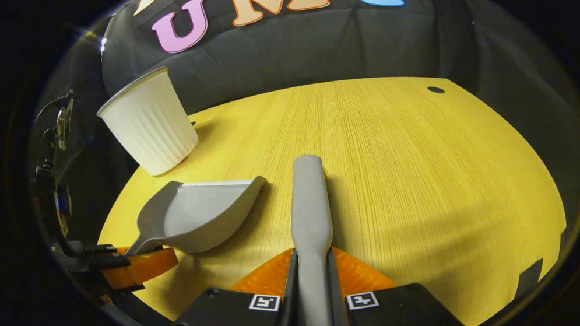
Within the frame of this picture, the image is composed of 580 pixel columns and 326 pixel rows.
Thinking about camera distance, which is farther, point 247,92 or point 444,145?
point 247,92

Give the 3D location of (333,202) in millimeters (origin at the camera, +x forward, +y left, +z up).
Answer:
(201, -49, -51)

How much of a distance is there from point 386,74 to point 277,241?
670 mm

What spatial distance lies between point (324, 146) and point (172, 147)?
0.325 meters

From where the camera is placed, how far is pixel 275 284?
3.32 inches

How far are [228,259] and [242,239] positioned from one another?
0.031m

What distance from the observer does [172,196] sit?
0.919ft

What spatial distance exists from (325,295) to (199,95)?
2.574ft

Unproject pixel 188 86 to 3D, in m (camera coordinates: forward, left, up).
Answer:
(0.605, 0.412, 0.346)

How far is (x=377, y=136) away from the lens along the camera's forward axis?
27.0 cm

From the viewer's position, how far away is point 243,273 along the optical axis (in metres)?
0.158

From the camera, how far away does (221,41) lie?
19.35 inches

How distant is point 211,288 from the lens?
0.225 feet

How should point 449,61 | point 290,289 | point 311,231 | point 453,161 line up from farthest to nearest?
point 449,61
point 453,161
point 311,231
point 290,289

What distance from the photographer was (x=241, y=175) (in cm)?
28.6

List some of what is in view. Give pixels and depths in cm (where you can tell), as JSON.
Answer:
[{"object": "white ribbed garbage bin", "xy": [150, 121]}, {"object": "yellow wooden table", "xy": [415, 170], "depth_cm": 19.8}, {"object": "dustpan", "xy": [199, 215]}, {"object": "grey broom handle", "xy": [310, 206], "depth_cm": 14.1}]

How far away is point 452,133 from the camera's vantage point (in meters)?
0.228
